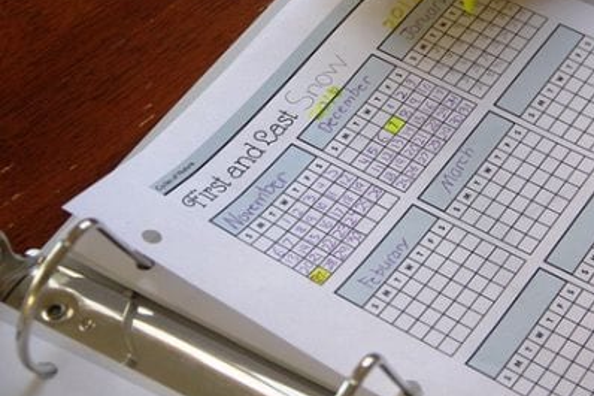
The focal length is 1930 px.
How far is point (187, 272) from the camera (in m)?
0.508
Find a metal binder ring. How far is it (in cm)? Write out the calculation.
Pixel: (44, 280)
Endpoints: (18, 354), (102, 224)
Size in pixels = √((102 − 18)² + (354 − 224)²) = 155 px
Actual size ≈ 3.8 cm
Distance from the camera = focal length × actual size / size in pixels = 1930 × 3.8 / 155 = 47.3 cm
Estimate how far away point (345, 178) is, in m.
0.531
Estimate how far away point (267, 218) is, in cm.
52.2
